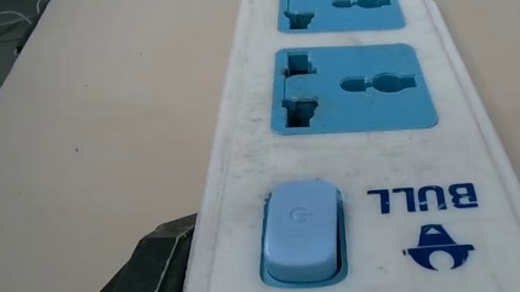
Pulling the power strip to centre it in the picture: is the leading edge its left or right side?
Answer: left
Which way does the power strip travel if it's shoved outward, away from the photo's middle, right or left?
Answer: right
